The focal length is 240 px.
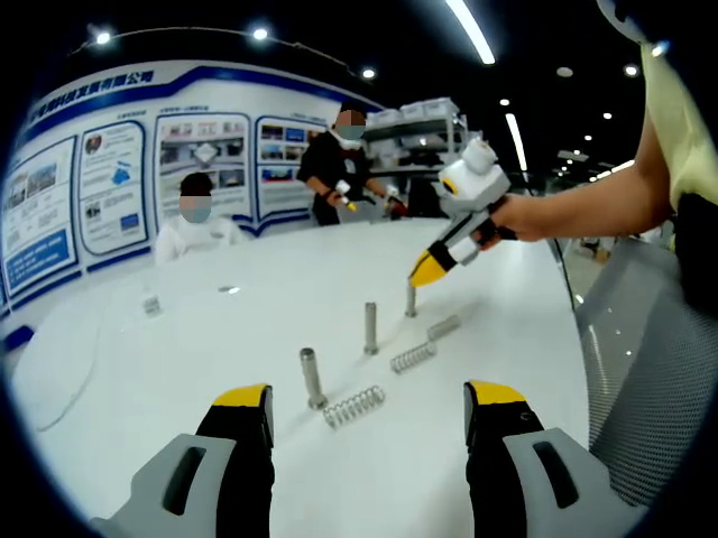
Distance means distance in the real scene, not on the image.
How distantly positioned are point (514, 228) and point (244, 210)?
7.527ft

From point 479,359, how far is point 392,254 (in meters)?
0.461

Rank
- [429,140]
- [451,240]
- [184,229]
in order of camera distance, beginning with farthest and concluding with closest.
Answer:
1. [429,140]
2. [184,229]
3. [451,240]

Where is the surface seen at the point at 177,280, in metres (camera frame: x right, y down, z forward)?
(-0.505, 0.016, 0.501)

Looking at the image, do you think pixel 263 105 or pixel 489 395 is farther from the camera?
pixel 263 105

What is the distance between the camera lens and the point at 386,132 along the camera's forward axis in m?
2.551

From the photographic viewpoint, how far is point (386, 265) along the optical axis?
22.41 inches

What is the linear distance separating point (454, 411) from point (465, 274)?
38.2cm

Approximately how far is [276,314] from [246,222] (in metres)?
2.086

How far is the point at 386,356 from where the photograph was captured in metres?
0.246

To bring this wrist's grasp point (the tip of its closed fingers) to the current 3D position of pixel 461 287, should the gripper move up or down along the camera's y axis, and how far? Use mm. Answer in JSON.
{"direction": "up", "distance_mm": 35}

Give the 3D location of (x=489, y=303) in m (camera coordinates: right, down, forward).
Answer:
(0.207, 0.046, 0.351)

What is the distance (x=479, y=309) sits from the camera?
33.5 centimetres

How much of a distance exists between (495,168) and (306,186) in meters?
2.539

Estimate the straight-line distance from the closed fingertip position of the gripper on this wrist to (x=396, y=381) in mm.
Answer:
106

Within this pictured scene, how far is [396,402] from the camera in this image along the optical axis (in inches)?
7.20

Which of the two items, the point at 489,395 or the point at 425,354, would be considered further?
the point at 425,354

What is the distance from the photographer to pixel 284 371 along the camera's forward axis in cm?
22.2

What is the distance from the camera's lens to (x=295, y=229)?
2.510 meters

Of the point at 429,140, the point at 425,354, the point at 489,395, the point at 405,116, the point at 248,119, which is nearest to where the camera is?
the point at 489,395

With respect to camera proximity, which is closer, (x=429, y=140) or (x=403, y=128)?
(x=403, y=128)

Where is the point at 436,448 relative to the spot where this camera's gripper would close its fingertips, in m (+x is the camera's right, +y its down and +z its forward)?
(0.050, 0.068, 0.018)

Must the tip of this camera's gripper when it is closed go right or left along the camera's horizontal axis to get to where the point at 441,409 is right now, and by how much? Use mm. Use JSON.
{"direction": "right", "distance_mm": 62}

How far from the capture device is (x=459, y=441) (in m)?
0.136

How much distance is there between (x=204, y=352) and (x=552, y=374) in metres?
0.406

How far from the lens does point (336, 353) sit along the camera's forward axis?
253 mm

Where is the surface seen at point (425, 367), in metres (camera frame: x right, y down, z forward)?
(0.063, 0.094, 0.225)
